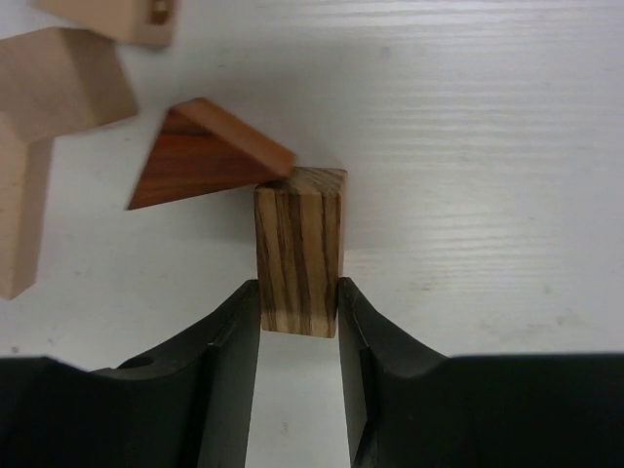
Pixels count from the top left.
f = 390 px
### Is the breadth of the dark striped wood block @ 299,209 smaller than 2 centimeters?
No

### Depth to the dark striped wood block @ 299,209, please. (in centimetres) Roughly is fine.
13

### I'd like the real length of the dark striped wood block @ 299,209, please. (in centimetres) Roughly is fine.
6

